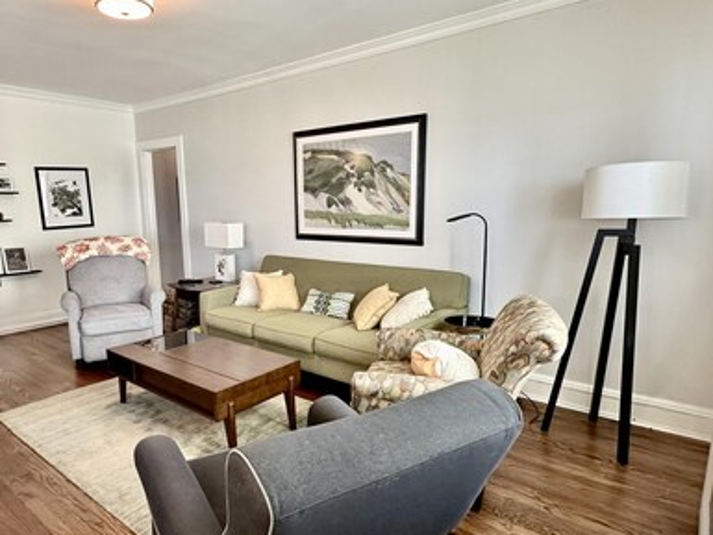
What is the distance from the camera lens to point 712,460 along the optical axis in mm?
2038

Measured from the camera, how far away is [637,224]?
2892mm

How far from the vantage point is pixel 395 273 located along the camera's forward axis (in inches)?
145

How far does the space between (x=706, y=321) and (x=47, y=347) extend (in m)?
5.05

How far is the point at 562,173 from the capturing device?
310 cm

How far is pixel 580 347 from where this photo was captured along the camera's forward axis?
10.3ft

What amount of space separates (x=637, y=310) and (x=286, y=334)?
7.13ft

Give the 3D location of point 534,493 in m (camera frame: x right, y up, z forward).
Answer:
(0.80, -1.06, 2.27)

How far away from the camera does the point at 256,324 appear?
11.7ft

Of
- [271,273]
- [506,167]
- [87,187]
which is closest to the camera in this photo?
[506,167]

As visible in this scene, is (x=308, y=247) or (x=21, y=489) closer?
(x=21, y=489)

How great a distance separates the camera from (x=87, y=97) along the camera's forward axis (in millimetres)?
4998

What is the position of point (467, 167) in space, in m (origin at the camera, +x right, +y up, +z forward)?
(0.73, 0.67, 3.43)

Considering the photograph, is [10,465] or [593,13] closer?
[10,465]

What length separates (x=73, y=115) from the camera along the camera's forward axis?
16.5 ft

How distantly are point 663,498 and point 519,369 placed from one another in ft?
3.22

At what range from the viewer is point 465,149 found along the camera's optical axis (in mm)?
3427

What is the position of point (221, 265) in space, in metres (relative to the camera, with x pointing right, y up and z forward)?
(-1.40, 0.01, 4.67)

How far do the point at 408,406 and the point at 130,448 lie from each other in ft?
6.92

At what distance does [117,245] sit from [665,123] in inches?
166

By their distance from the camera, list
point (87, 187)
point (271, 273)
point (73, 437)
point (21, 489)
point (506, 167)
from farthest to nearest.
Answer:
point (87, 187), point (271, 273), point (506, 167), point (73, 437), point (21, 489)

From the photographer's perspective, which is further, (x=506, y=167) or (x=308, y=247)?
(x=308, y=247)

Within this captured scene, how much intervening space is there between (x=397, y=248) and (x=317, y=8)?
69.4 inches
